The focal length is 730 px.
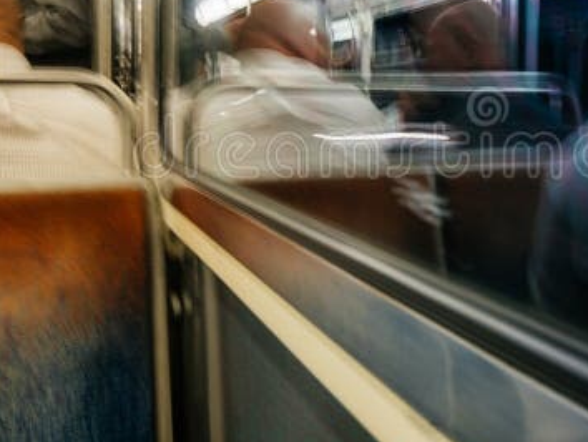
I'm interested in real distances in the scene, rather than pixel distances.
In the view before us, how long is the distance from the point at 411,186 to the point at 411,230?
11 centimetres

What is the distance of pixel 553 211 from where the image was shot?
123 cm

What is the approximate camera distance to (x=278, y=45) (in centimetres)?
207

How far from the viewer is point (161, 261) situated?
1551mm

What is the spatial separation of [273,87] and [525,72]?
0.70 meters

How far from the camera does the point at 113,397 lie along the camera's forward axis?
1.47 m

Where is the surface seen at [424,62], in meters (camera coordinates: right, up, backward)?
(0.37, 0.45, -2.02)

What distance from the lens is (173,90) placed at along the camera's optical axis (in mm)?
2009

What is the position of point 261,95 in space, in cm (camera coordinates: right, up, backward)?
(-8, 33, -192)

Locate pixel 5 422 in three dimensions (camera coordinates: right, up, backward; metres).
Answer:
(-0.49, -0.34, -1.39)

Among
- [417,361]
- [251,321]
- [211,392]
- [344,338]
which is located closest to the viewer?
[417,361]

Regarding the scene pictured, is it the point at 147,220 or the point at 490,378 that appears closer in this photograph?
the point at 490,378

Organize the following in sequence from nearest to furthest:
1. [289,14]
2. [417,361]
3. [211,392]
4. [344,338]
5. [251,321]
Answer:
[417,361] → [344,338] → [251,321] → [211,392] → [289,14]

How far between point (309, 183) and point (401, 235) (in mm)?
253

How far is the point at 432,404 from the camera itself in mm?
563

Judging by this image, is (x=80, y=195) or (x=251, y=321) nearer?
(x=251, y=321)

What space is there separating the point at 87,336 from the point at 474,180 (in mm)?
885

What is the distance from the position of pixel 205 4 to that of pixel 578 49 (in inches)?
50.9

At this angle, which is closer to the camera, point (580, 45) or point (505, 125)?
point (505, 125)

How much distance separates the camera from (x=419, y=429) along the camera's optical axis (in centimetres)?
54

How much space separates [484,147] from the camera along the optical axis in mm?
1735

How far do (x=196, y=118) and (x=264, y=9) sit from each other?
0.50 meters

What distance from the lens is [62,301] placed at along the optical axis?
56.5 inches
